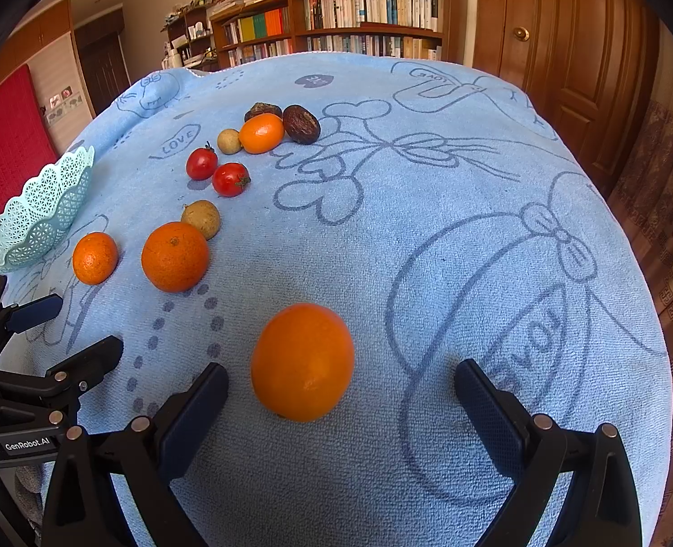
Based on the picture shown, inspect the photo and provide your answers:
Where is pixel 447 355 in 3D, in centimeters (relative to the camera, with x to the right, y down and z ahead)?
(4.8, 3.5, 11.0)

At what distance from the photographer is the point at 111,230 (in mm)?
185

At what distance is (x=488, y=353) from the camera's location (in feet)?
0.355

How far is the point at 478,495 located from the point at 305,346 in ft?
0.295

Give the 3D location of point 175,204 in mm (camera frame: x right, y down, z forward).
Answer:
(-130, -57, 192)

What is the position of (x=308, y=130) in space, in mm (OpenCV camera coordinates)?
(-24, -123, 216)

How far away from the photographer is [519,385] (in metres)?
0.096

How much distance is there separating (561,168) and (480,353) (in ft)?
0.797

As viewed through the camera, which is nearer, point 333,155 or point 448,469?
point 448,469

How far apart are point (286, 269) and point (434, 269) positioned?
7.8 cm

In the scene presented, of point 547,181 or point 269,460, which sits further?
point 547,181

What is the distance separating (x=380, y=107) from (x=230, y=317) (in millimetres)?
273

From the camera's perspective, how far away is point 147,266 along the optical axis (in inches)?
4.82

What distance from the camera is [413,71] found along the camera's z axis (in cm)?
38.2

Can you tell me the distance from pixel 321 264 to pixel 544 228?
0.513 ft

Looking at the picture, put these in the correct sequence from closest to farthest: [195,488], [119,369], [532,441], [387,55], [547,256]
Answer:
[532,441] < [195,488] < [119,369] < [547,256] < [387,55]

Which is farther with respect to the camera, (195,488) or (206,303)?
(206,303)

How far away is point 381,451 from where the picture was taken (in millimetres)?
87

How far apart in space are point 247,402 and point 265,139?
0.676ft

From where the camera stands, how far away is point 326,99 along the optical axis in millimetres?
298

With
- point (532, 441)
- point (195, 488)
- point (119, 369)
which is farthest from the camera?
point (119, 369)

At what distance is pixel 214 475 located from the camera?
8.0 cm

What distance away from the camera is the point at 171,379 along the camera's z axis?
0.106 m
